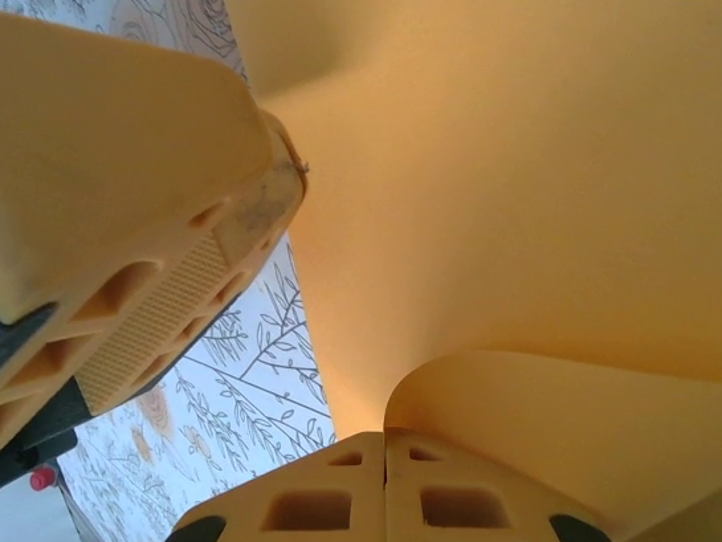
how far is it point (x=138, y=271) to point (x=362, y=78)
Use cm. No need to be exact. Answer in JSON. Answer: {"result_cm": 4}
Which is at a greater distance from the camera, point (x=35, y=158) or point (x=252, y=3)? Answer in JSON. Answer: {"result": "point (x=252, y=3)"}
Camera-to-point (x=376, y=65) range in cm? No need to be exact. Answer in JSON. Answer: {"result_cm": 8}
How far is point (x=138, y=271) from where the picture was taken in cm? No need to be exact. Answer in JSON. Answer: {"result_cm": 7}
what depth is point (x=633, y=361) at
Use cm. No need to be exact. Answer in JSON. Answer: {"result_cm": 6}
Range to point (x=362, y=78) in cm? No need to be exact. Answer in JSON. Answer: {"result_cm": 8}
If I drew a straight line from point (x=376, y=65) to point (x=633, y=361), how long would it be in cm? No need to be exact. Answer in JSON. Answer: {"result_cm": 5}
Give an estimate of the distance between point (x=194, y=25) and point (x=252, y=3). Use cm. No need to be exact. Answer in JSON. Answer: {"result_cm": 2}
